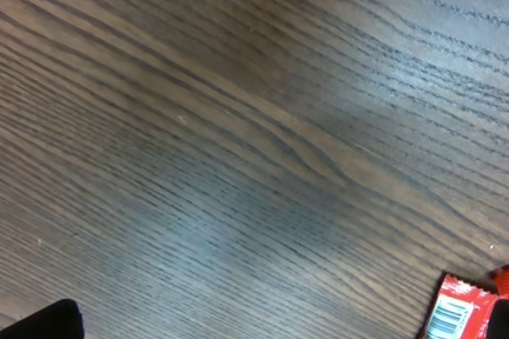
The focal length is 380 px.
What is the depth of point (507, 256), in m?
0.173
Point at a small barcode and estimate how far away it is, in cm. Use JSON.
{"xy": [450, 314], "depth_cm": 18.6}
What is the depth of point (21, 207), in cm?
18.5
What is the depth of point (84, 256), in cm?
19.2
